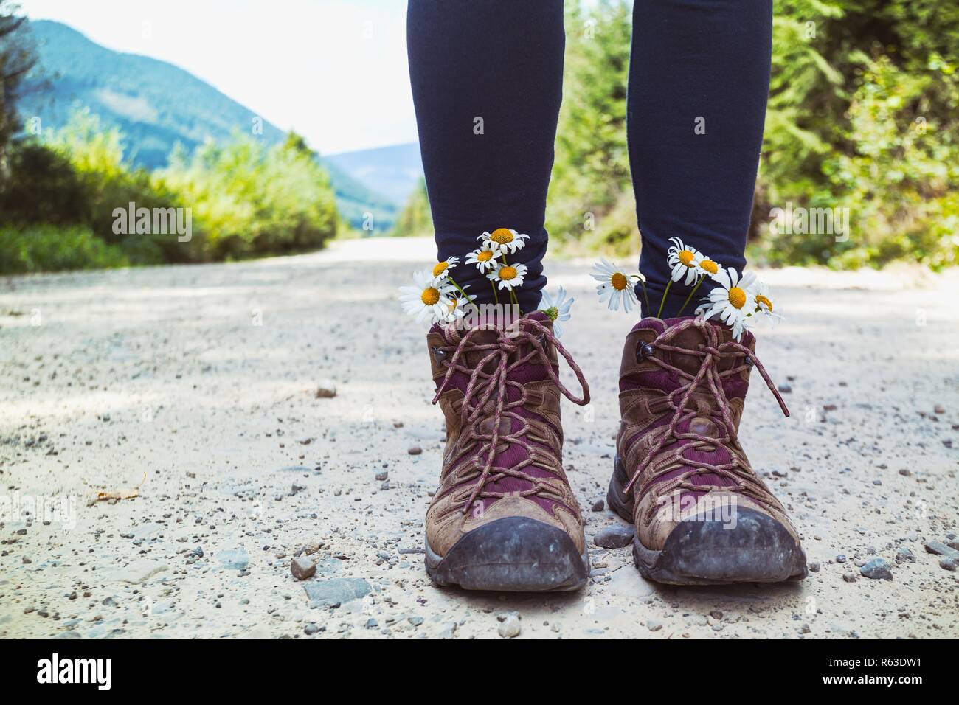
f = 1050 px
Q: I'm curious how wide the brown leather hiking boot at (502, 463) is. [centimeters] Digits only.
A: 8.5
Q: what length is the gray stone at (338, 590)
[centimeters] Digits only.
A: 4.4
